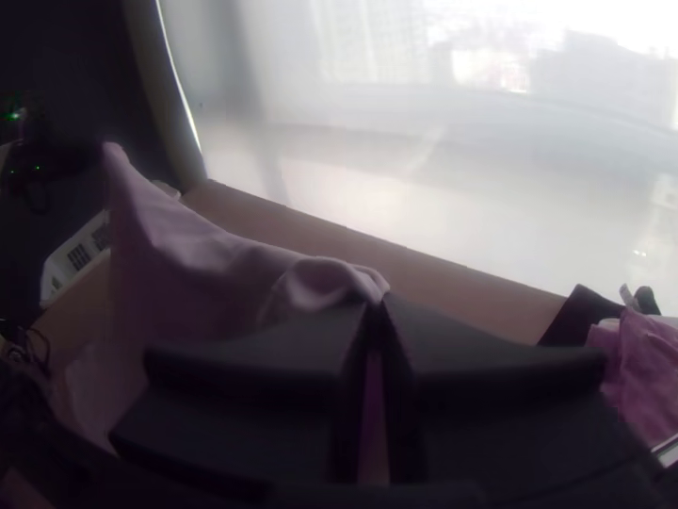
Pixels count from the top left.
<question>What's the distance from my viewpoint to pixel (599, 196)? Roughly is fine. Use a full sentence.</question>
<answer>The range from the camera to pixel (599, 196) is 14 inches.</answer>
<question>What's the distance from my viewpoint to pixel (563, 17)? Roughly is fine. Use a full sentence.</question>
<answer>The range from the camera to pixel (563, 17) is 9 inches.</answer>
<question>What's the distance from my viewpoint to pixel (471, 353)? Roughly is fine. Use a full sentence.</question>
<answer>The range from the camera to pixel (471, 353) is 2 inches.</answer>
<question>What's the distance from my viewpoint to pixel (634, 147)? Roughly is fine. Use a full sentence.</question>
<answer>The range from the camera to pixel (634, 147) is 11 inches.</answer>
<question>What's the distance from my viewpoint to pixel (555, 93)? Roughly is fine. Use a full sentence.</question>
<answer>The range from the camera to pixel (555, 93) is 12 inches.</answer>
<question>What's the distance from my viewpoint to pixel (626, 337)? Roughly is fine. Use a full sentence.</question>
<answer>The range from the camera to pixel (626, 337) is 8 inches.</answer>
